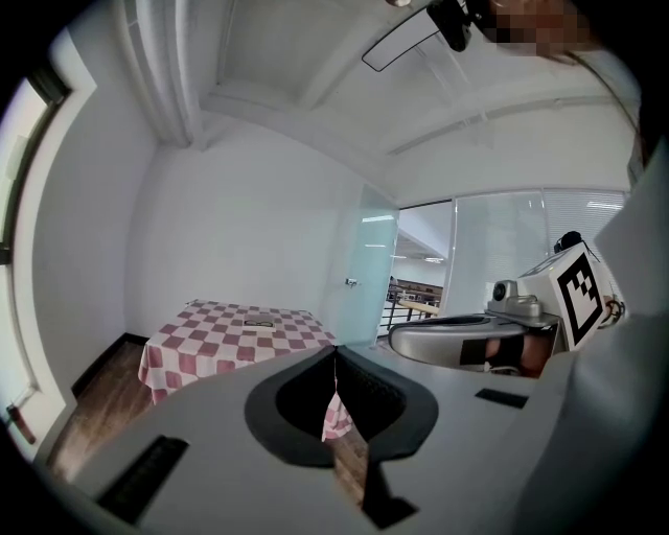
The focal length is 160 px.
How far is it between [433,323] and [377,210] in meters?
2.402

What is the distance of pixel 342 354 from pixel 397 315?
3.613 m

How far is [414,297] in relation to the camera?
331.4 cm

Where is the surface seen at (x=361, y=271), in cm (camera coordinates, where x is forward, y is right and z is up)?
(217.2, 39.4, -3.6)

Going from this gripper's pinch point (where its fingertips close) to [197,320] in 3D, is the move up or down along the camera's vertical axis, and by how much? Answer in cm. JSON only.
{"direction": "down", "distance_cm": 19.4}

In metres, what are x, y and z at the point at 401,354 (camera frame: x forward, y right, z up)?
(0.115, 0.057, -0.071)

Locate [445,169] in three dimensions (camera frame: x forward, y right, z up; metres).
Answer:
(1.835, 1.687, 1.480)

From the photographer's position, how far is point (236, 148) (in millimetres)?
1251

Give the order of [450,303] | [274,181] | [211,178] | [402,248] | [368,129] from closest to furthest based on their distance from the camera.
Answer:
[211,178] < [274,181] < [450,303] < [368,129] < [402,248]

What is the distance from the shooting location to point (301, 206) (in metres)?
1.709

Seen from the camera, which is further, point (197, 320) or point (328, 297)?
point (328, 297)

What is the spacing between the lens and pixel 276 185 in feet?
5.020

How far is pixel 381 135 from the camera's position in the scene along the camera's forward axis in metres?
2.249

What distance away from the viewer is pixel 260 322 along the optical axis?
29.03 inches

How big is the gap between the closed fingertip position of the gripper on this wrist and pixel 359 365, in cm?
3.1

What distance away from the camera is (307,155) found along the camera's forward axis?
1.670 meters

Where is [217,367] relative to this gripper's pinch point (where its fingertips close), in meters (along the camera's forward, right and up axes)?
(0.310, -0.403, -0.287)

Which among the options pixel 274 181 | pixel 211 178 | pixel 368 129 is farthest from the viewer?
pixel 368 129

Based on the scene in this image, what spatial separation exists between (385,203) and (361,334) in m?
2.096

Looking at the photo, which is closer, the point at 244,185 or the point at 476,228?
the point at 244,185

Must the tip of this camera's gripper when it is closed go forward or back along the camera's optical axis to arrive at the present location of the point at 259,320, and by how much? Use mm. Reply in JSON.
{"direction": "forward", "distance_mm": 635}

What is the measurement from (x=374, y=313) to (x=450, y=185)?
2.235 metres

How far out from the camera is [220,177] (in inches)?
48.05

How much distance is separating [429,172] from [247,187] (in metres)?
2.589

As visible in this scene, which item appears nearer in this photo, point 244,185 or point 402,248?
point 244,185

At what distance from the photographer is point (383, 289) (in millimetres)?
2443

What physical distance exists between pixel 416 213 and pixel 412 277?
195.3 cm
